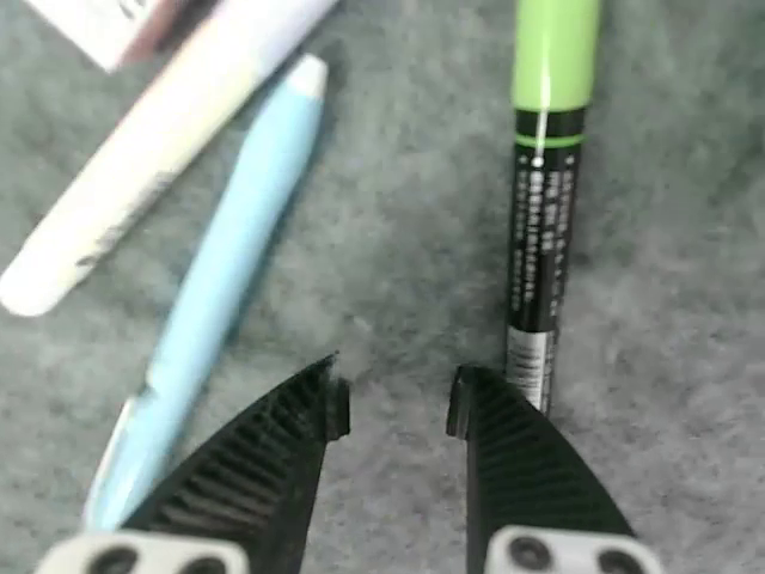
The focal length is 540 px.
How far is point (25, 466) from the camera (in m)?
0.142
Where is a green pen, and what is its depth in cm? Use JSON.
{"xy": [556, 36], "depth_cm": 8.1}
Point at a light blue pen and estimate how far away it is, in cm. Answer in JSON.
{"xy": [277, 148], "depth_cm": 9.3}
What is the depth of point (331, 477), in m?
0.137
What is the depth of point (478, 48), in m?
0.091
